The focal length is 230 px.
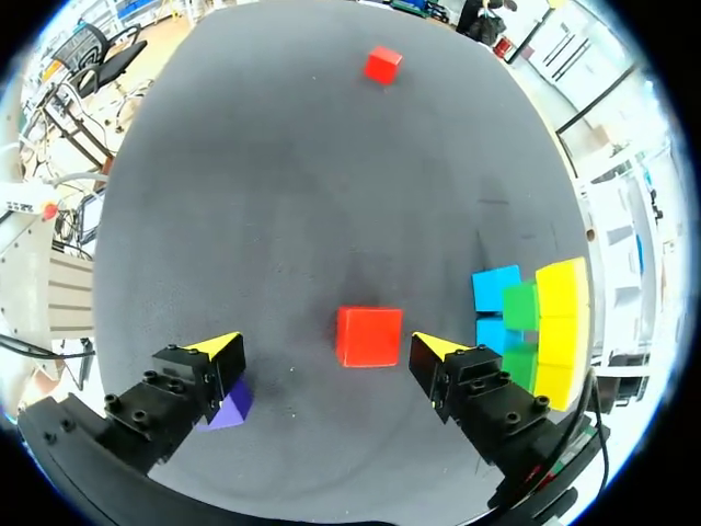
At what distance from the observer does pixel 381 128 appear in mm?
171

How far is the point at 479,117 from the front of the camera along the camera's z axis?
0.664 ft

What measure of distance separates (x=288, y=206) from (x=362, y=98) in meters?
0.129

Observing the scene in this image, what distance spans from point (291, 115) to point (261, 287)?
13.6cm

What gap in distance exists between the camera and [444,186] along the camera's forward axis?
168 mm

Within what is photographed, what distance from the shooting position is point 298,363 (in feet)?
0.416

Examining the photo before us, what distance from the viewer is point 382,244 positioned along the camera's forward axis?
0.149 metres

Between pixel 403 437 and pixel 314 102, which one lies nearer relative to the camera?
pixel 403 437

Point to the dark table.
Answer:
[275, 197]

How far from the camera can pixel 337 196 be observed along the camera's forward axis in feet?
0.497

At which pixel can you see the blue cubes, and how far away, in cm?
(495, 289), 13.4 cm

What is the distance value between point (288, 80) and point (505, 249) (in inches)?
9.98

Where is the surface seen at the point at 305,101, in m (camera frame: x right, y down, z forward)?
(-0.027, -0.133, 0.166)

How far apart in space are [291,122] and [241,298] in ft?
0.448

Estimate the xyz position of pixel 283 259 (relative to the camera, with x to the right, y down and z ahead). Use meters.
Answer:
(-0.032, 0.002, 0.138)

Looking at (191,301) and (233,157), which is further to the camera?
(233,157)

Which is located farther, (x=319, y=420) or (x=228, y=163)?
(x=228, y=163)

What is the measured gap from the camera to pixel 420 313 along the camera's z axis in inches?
5.67

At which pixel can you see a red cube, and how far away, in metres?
(369, 336), 0.107 metres

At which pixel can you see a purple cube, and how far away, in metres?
[231,404], 0.088 metres

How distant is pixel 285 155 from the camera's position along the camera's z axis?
0.500 ft
